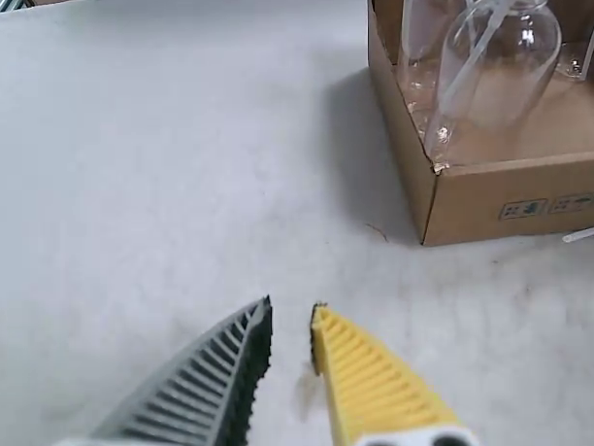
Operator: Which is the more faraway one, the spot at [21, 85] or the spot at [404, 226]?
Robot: the spot at [21, 85]
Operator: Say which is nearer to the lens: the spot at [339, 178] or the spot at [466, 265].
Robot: the spot at [466, 265]
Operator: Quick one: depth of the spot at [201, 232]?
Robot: 0.220 metres
